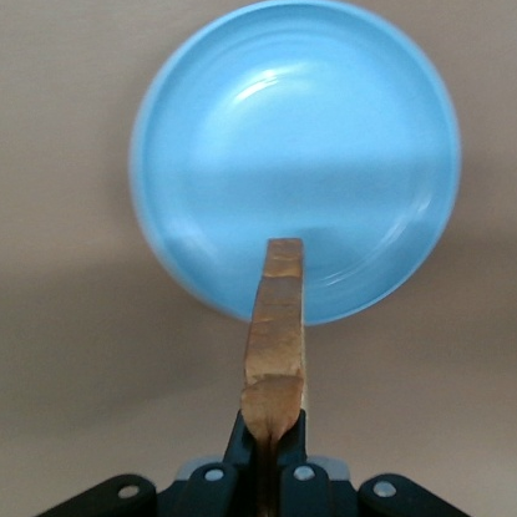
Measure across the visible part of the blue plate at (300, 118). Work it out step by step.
Physical span ~ 20.4 cm
Opposite edges: (133, 146), (457, 172)
Apparent span = sqrt((457 - 133)**2 + (172 - 146)**2) = 325 px
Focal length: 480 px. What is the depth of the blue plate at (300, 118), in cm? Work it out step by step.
Depth = focal length * physical span / apparent span = 480 * 20.4 / 325 = 30.1 cm
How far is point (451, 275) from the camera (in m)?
0.363
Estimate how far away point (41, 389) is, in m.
0.347
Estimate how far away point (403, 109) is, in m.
0.309
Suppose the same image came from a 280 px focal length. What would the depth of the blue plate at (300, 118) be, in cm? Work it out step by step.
Depth = focal length * physical span / apparent span = 280 * 20.4 / 325 = 17.6 cm
